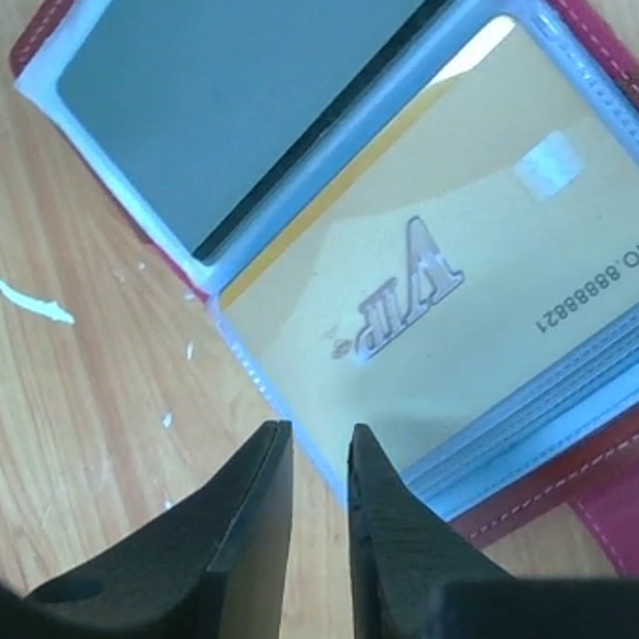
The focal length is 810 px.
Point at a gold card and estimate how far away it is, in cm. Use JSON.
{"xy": [490, 235], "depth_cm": 14.7}
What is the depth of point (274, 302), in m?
0.172
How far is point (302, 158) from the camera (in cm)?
16.5
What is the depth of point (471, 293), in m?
0.151
